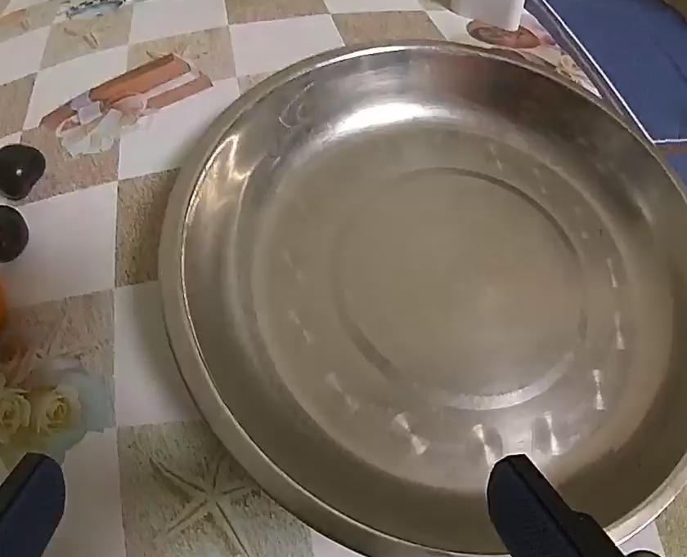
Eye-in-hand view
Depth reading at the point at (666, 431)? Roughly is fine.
Roughly 160 mm from the viewpoint.

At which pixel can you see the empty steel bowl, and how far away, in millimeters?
(447, 277), 205 mm

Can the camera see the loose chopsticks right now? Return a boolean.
False

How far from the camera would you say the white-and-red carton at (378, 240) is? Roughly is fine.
I can't see the white-and-red carton here.

